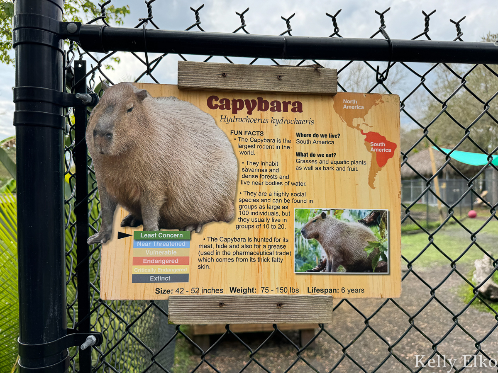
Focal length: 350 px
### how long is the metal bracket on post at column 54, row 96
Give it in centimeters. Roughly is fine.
Approximately 12 cm

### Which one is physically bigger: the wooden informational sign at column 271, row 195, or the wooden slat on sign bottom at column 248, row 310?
The wooden informational sign

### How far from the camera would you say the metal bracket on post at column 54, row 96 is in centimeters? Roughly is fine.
Approximately 48 cm

